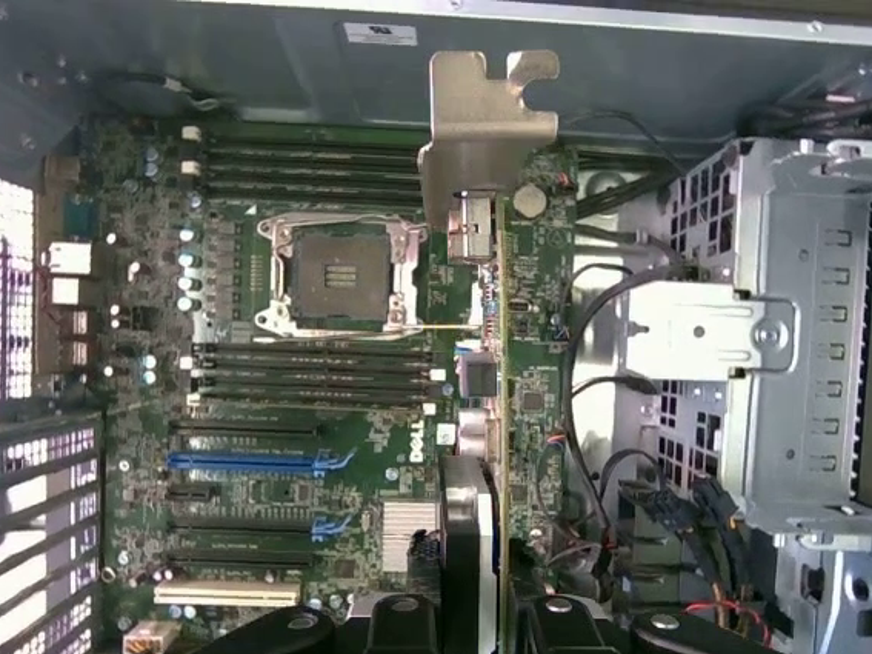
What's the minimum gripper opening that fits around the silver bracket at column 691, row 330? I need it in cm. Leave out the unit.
4.9
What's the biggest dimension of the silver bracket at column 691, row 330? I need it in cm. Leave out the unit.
8.4
